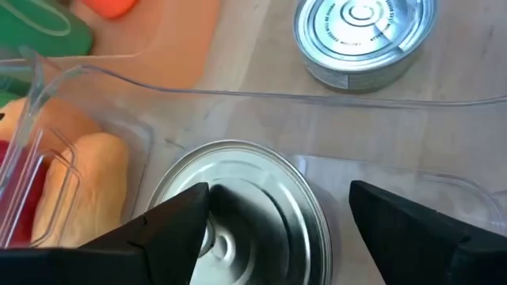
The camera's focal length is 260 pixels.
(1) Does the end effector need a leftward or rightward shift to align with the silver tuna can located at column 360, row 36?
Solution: right
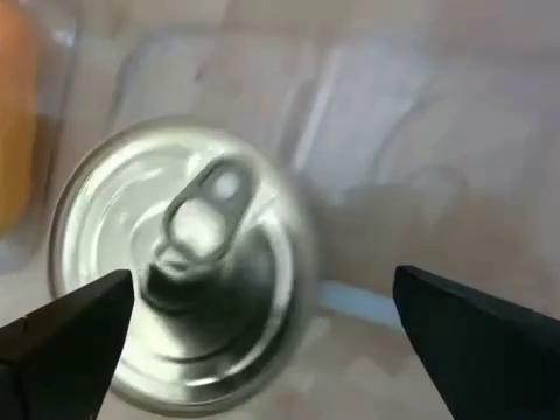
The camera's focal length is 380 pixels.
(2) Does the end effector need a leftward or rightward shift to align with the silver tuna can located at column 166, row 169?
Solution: left
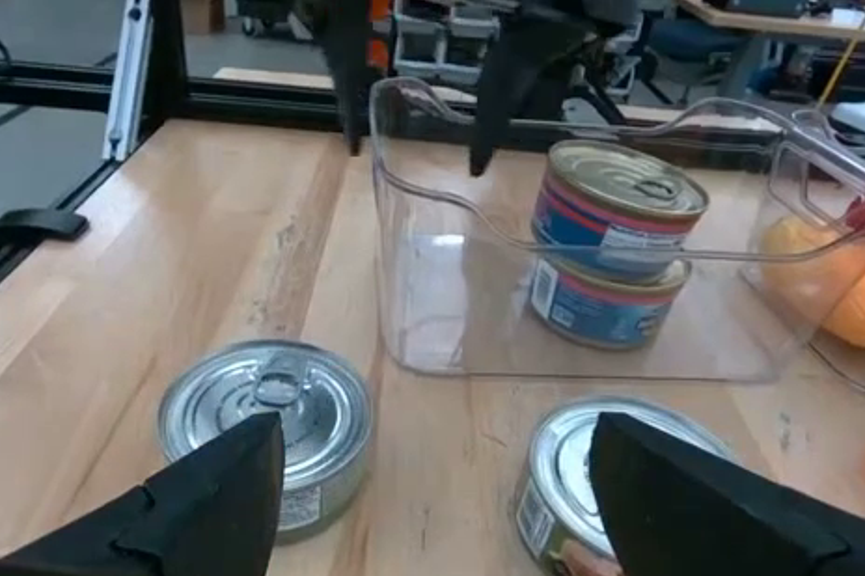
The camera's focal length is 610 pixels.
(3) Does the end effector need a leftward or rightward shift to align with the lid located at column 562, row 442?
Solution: right
